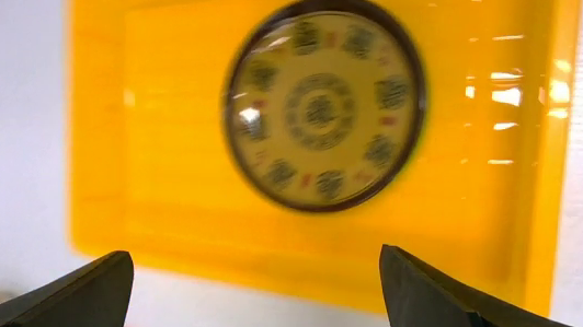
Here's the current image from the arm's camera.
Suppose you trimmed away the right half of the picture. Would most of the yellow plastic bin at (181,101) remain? yes
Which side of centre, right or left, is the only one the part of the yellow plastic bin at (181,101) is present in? left
